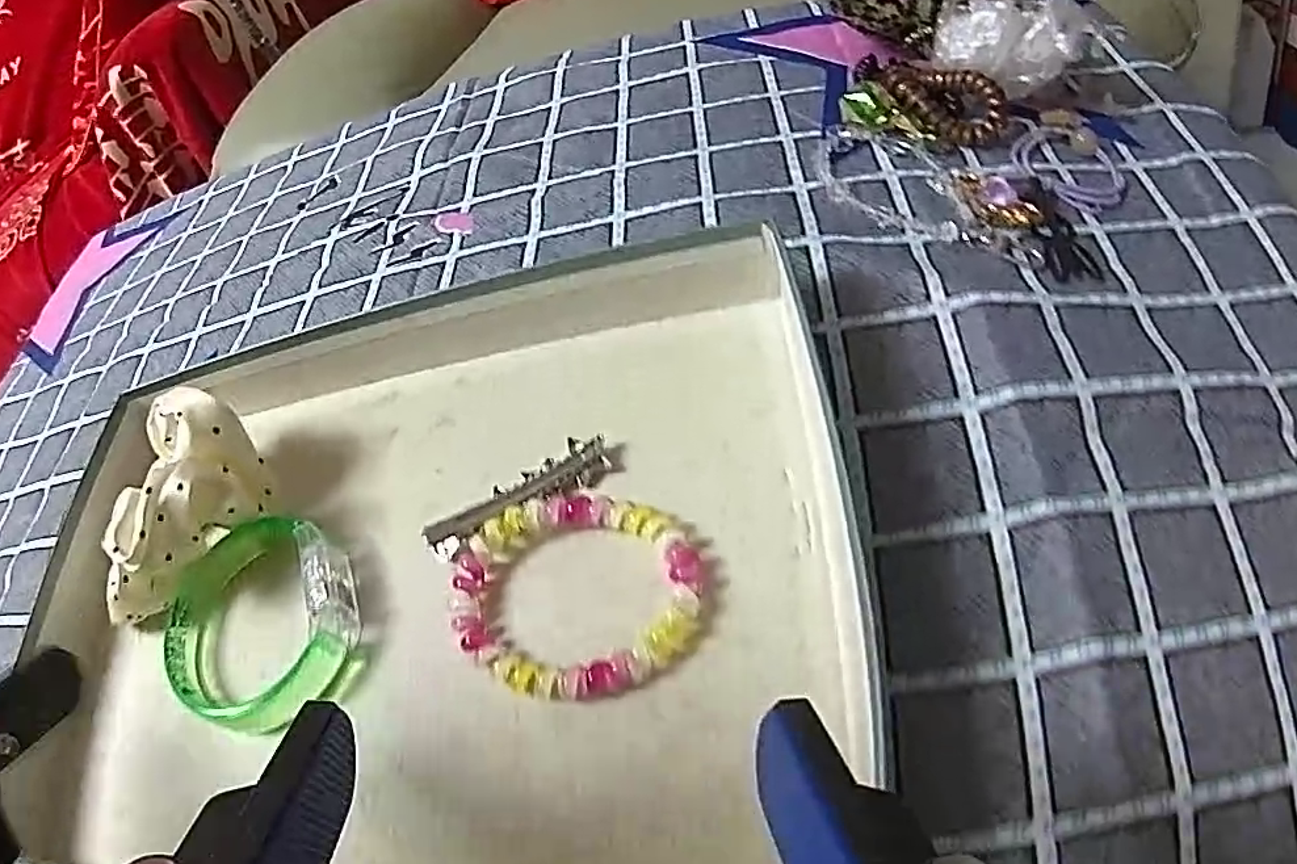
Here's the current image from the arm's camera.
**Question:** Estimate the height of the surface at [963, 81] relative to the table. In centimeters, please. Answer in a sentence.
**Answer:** The surface at [963, 81] is 1.9 centimeters above the table.

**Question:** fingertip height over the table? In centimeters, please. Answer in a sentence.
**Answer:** To bring its tips level with the table, the hand must descend 7.8 centimeters.

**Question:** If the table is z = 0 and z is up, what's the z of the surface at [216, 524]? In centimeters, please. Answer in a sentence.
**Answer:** Measured up from the table, the surface at [216, 524] is at 2.9 centimeters.

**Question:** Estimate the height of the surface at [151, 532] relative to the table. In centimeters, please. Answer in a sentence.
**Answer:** Relative to the table, the height of the surface at [151, 532] is 4.4 centimeters.

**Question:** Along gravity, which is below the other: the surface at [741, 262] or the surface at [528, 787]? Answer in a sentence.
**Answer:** The one that's lower is the surface at [528, 787].

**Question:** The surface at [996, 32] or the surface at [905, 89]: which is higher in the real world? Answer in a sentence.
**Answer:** The one that's higher is the surface at [996, 32].

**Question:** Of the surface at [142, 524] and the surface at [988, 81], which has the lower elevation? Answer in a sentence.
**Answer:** Of the surface at [142, 524] and the surface at [988, 81], the surface at [988, 81] is lower.

